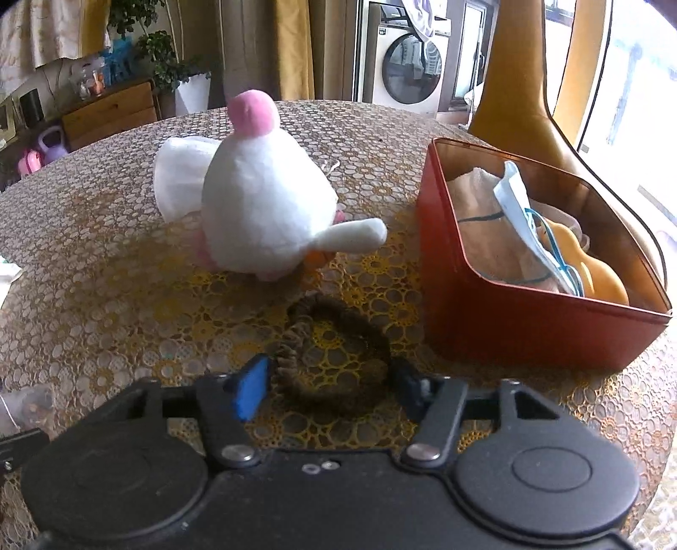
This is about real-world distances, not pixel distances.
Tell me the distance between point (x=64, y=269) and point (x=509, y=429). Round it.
Approx. 14 in.
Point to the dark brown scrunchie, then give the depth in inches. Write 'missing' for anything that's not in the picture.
(x=338, y=351), 7 in
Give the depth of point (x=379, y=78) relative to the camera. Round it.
Approx. 59 in.
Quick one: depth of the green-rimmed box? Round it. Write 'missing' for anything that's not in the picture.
missing
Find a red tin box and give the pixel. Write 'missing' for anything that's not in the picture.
(x=529, y=313)
